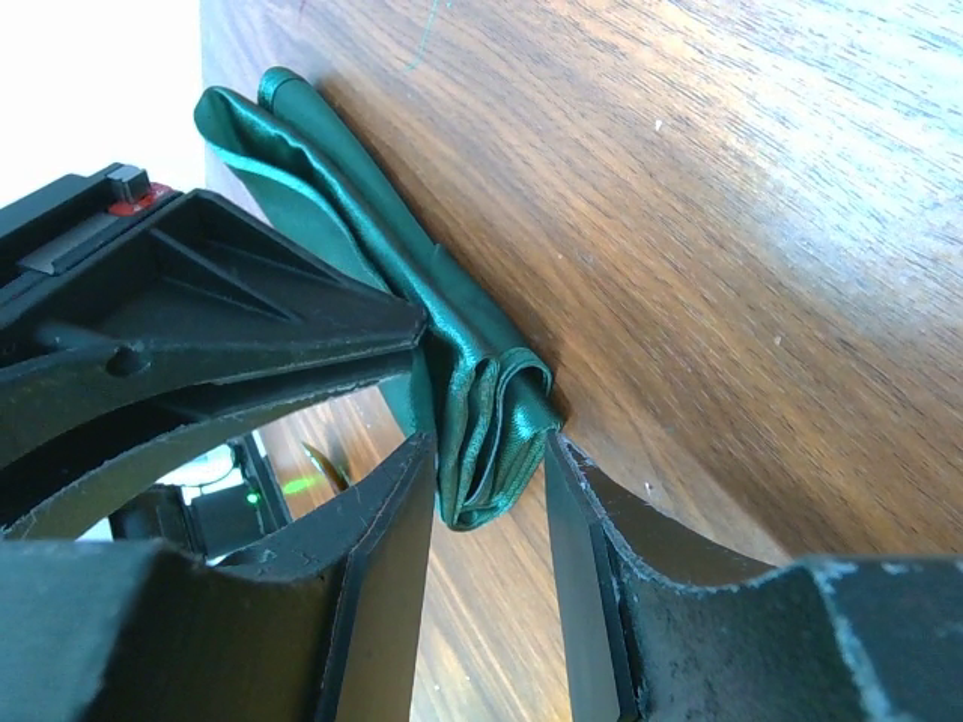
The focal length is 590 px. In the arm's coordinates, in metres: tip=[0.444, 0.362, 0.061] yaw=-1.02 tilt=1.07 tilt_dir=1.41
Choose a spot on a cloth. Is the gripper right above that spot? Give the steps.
Cloth: pixel (476, 387)
Going straight down, the gripper lands at: (606, 409)
Offset right in the picture ≈ -0.032 m
Offset up in the picture ≈ 0.003 m
Picture right, in the arm's axes = (cos(yaw), sin(yaw)) = (cos(-1.02), sin(-1.02)) = (0.523, -0.852)
Picture up, in the arm's axes = (-sin(yaw), cos(yaw)) = (0.852, 0.523)
Move = offset right · picture right + offset up · picture up = -0.032 · (0.523, -0.852) + 0.003 · (0.852, 0.523) = (-0.014, 0.029) m
Target = tip + move = (0.444, 0.362) + (-0.014, 0.029) = (0.430, 0.391) m
Length of the move = √((-0.014)² + 0.029²) = 0.032 m
Lined up (within 0.02 m)? 0.032 ≥ 0.02, so no
